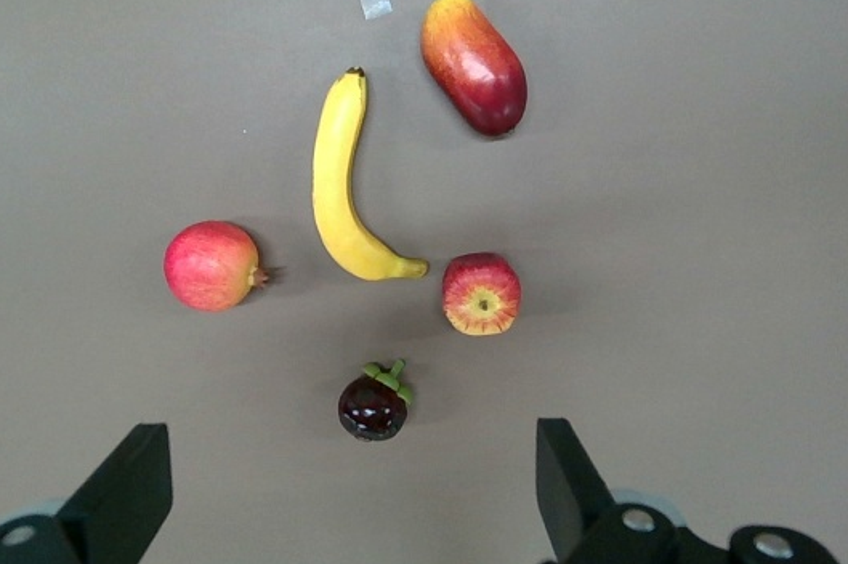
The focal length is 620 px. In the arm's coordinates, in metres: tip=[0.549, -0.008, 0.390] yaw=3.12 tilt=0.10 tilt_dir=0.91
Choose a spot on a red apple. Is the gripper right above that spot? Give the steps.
Red apple: at (481, 294)
Going straight down, the gripper lands at: (411, 195)
Error right in the image ~ 0.059 m
Error up in the image ~ -0.071 m
Image right, in the arm's axes = (cos(yaw), sin(yaw)) = (cos(3.12), sin(3.12)) = (-1.000, 0.022)
Image up, in the arm's axes = (-sin(yaw), cos(yaw)) = (-0.022, -1.000)
Move = error right * image right + error up * image up = 0.059 * (-1.000, 0.022) + (-0.071) * (-0.022, -1.000) = (-0.057, 0.072) m
Target = tip + move = (0.549, -0.008) + (-0.057, 0.072) = (0.492, 0.064) m
Length of the move = sqrt((-0.057)**2 + 0.072**2) = 0.092 m
Lined up (within 0.02 m)? 0.092 >= 0.02, so no
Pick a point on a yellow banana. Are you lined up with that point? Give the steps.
Yellow banana: at (361, 253)
Going straight down, the gripper lands at: (411, 195)
Error right in the image ~ -0.042 m
Error up in the image ~ -0.045 m
Image right, in the arm's axes = (cos(yaw), sin(yaw)) = (cos(3.12), sin(3.12)) = (-1.000, 0.022)
Image up, in the arm's axes = (-sin(yaw), cos(yaw)) = (-0.022, -1.000)
Move = error right * image right + error up * image up = -0.042 * (-1.000, 0.022) + (-0.045) * (-0.022, -1.000) = (0.043, 0.044) m
Target = tip + move = (0.549, -0.008) + (0.043, 0.044) = (0.592, 0.036) m
Length of the move = sqrt(0.043**2 + 0.044**2) = 0.062 m
Lined up (within 0.02 m)? 0.062 >= 0.02, so no
